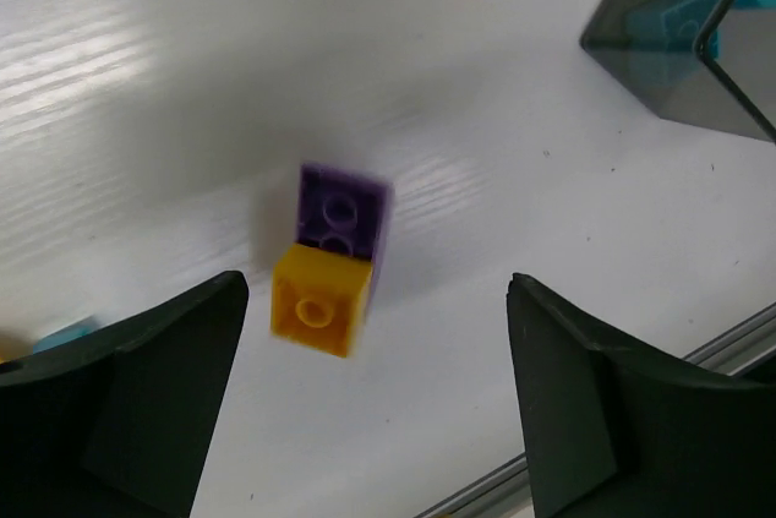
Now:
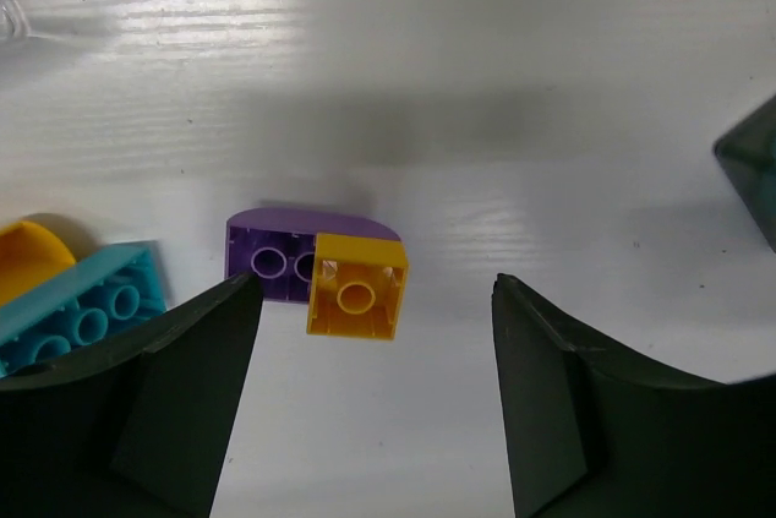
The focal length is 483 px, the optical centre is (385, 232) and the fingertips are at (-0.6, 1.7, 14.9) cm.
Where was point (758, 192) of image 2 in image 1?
[628, 70]
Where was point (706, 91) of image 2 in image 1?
out of view
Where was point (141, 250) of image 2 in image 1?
[79, 331]
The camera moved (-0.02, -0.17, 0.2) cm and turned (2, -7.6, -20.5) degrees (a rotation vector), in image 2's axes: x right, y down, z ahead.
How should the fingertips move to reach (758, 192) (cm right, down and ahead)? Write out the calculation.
Match in image 1: (628, 70)
Lens distortion: small
With the camera's turn undone = (628, 70) rotated by (-2, 7.6, 20.5) degrees = (754, 189)
Disparity in x = 754 - 758 = -4 px, too small to triangulate
Depth ≈ 19.8 cm
Right of the camera ≈ 15.5 cm
Down from the camera ≈ -1.6 cm
Offset = (right, down, depth) - fingertips = (15.5, -1.6, 19.8) - (-0.6, 1.7, 14.9) = (16.1, -3.3, 4.9) cm
Would the fingertips close on that exact spot? no
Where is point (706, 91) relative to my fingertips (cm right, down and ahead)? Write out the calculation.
Match in image 1: out of view, so can't triangulate
Depth ≈ 19.0 cm
Right of the camera ≈ 12.8 cm
Down from the camera ≈ -5.6 cm
Offset = (right, down, depth) - fingertips = (12.8, -5.6, 19.0) - (-0.6, 1.7, 14.9) = (13.4, -7.3, 4.1) cm
Would the fingertips close on that exact spot? no
